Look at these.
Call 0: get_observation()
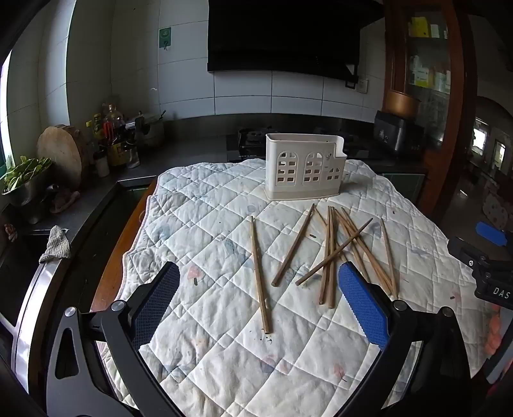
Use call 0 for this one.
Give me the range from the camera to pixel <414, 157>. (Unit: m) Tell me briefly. About 0.857 m from the camera.
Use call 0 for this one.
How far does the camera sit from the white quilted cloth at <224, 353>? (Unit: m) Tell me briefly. 0.186 m, roughly.
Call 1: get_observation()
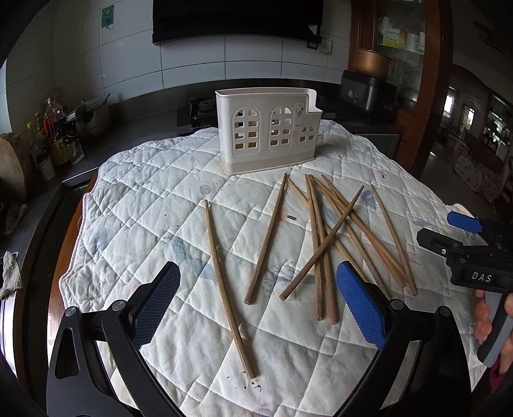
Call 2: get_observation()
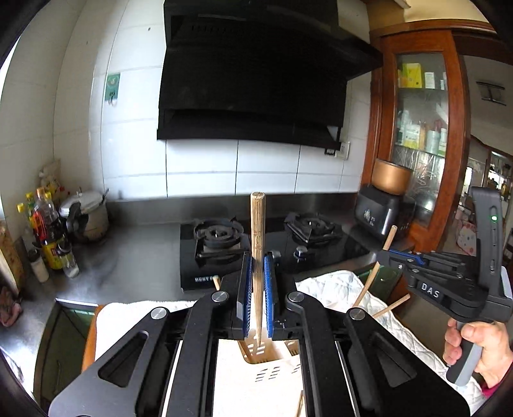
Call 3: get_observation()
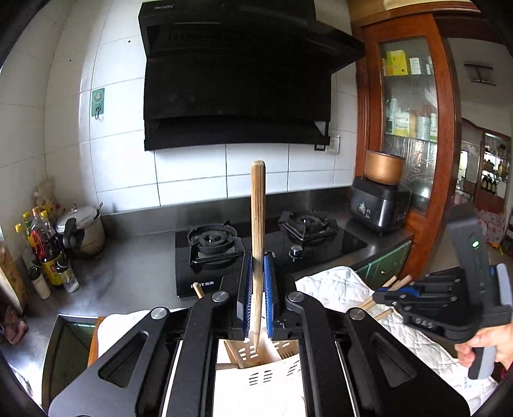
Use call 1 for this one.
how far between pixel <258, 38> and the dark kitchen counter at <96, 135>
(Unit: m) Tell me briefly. About 0.951 m.
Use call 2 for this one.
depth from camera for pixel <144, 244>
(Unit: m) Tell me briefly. Pixel <144, 244> sits about 0.677 m away.
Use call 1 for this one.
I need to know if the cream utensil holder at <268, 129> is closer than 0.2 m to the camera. No
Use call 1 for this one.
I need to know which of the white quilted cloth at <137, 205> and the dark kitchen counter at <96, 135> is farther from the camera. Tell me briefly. I'd go with the dark kitchen counter.
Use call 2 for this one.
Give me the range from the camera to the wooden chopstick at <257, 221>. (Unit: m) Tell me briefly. I'd say 0.103 m.
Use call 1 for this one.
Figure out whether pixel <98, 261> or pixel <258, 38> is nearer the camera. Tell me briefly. The nearer one is pixel <98, 261>.
